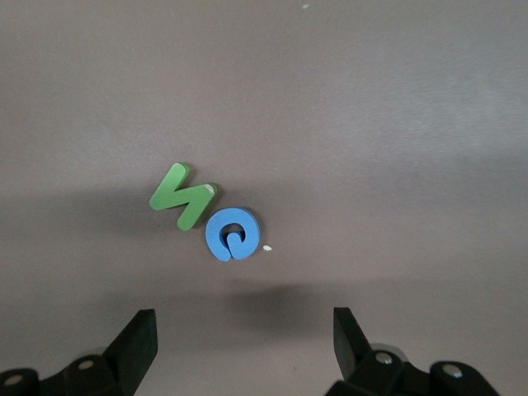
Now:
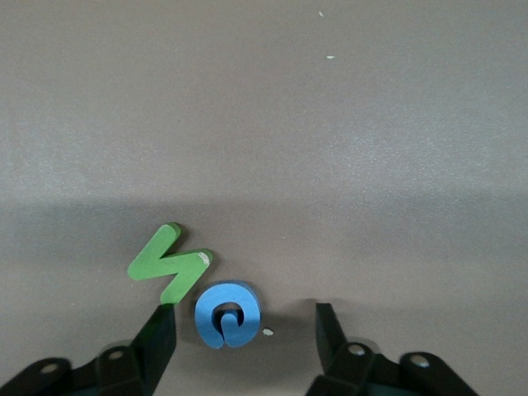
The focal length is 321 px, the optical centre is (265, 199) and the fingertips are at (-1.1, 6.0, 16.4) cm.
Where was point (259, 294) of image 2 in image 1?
[257, 217]
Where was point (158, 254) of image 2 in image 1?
[173, 188]
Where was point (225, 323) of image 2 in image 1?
[231, 241]
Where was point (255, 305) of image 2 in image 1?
[254, 225]
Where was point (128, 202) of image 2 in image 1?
[145, 148]
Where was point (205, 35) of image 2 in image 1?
out of view
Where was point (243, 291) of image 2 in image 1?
[244, 214]
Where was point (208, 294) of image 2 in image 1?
[215, 217]
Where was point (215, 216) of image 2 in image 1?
[217, 154]
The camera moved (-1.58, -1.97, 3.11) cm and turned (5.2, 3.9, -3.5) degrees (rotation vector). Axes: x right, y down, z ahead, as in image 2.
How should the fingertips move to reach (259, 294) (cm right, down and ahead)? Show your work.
Match in image 1: (257, 217)
Lens distortion: small
Without the rotation = (257, 217) rotated by (-5.2, -3.9, 3.5) degrees = (233, 245)
Disparity in y = 245 − 294 = -49 px
Pixels from centre = 245 − 199 = 46 px
Depth = (focal length × move down − pixels from centre × move ahead) / disparity = (321 × (-1.97) − 46 × 3.11) / (-49) = (-632.37 − 143.06) / (-49) = -775.43 / (-49) = 15.8 cm
Right of the camera = (x − centre x) × depth / focal length = (259 − 265) × 15.8 / 321 = -0.3 cm
Down from the camera = (y − centre y) × depth / focal length = (294 − 199) × 15.8 / 321 = 4.7 cm
From the fingertips = (right, down, depth) − fingertips = (-0.3, 4.7, 15.8) − (-1.1, 6.0, 16.4) = (0.8, -1.3, -0.6) cm
Would closing now pinch that exact spot? maybe
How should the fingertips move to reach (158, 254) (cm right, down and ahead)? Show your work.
Match in image 1: (173, 188)
Lens distortion: small
Without the rotation = (173, 188) rotated by (-5.2, -3.9, 3.5) degrees = (149, 211)
Disparity in y = 211 − 254 = -43 px
Pixels from centre = 211 − 199 = 12 px
Depth = (focal length × move down − pixels from centre × move ahead) / disparity = (321 × (-1.97) − 12 × 3.11) / (-43) = (-632.37 − 37.32) / (-43) = -669.69 / (-43) = 15.6 cm
Right of the camera = (x − centre x) × depth / focal length = (158 − 265) × 15.6 / 321 = -5.2 cm
Down from the camera = (y − centre y) × depth / focal length = (254 − 199) × 15.6 / 321 = 2.7 cm
From the fingertips = (right, down, depth) − fingertips = (-5.2, 2.7, 15.6) − (-1.1, 6.0, 16.4) = (-4.1, -3.3, -0.8) cm
Would closing now pinch that exact spot? no
